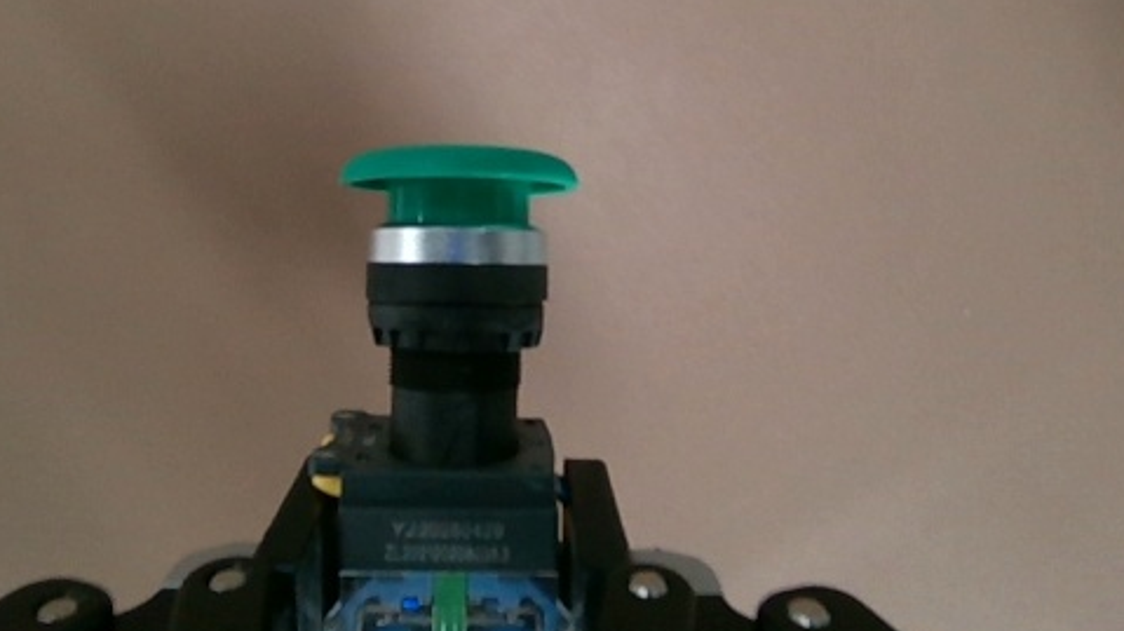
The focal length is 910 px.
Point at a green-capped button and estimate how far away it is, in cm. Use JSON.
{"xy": [439, 184], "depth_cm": 13.6}
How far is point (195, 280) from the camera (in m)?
0.36
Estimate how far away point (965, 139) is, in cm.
37.1
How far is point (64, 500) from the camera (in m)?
0.36
